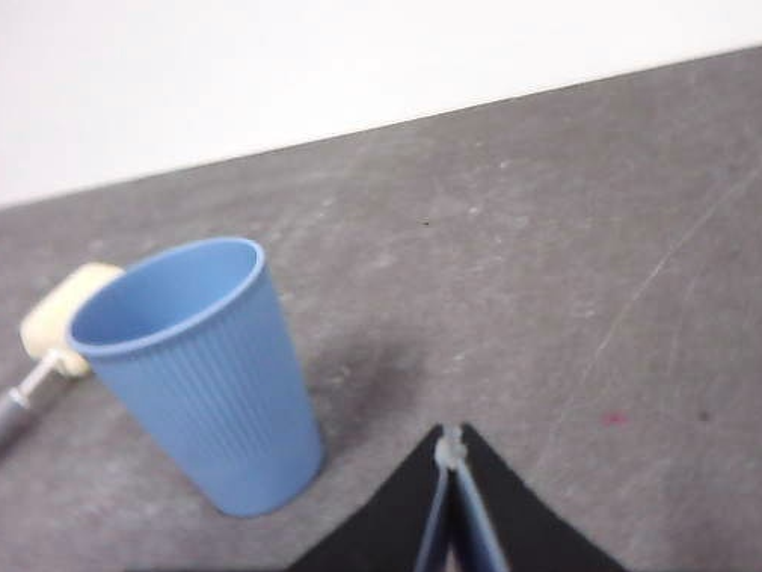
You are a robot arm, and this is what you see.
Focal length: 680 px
Query: How far the fingers are from the cup at [207, 373]?
Result: Around 0.158 m to the cup at [207, 373].
